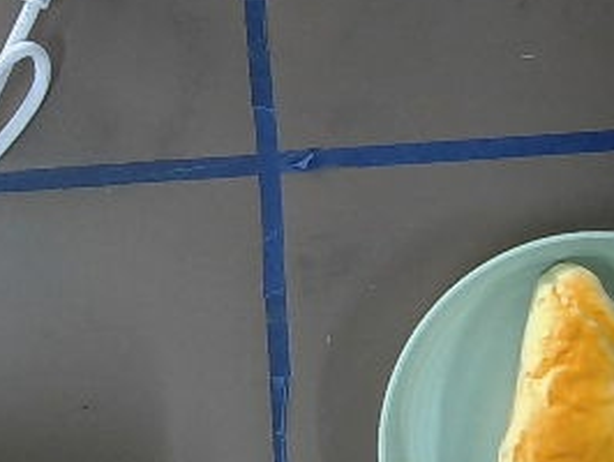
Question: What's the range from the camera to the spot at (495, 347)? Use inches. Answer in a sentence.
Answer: The camera is separated from the spot at (495, 347) by 19.3 in.

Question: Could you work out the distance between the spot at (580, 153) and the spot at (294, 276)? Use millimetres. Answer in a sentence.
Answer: The straight-line distance between the spot at (580, 153) and the spot at (294, 276) is 143 mm.

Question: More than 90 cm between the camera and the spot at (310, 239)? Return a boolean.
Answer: false

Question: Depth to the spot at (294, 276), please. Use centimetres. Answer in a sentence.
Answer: The depth of the spot at (294, 276) is 49.4 cm.

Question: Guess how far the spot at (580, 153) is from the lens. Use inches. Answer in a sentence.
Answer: The distance from the camera to the spot at (580, 153) is 19.4 in.

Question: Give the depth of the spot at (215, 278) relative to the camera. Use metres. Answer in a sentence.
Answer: The estimated depth of the spot at (215, 278) from the camera is 0.493 m.

